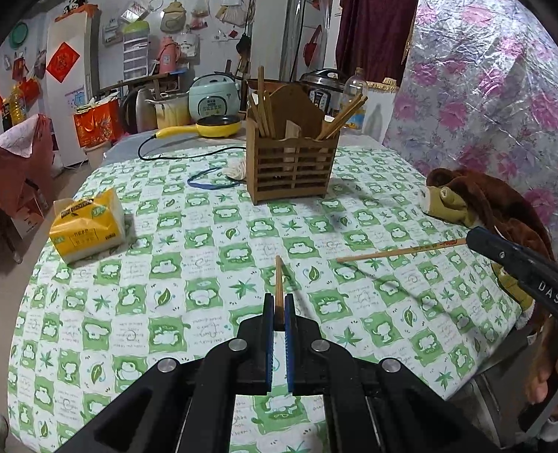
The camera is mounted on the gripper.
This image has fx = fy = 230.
- What depth would a depth sensor at the camera report for the spot at (246, 334)? A rough figure will do.
- Somewhere near 86 millimeters.
- Depth reading at the spot at (233, 214)? A rough figure will do.
- I'd estimate 361 millimeters.
- What depth does the camera see the spot at (305, 206) at? A rough figure will do.
- About 399 millimeters.
- Tell me how far into the scene the spot at (376, 312) sits, measured from the camera. A rough figure will do.
- I'd estimate 244 millimeters.
- Quick one: depth of the spot at (427, 270)? A rough figure will do.
- Somewhere near 302 millimeters.
- What's the distance between the spot at (246, 334) and the spot at (427, 270)? A rough figure will do.
- Around 330 millimeters, point to point.
- Which is closest to the camera between the spot at (339, 149) and the spot at (158, 173)?
- The spot at (158, 173), by the look of it.
- What's the straight distance from the spot at (305, 206) over to the spot at (339, 149)? A rough figure will do.
- Somewhere around 350 millimeters.
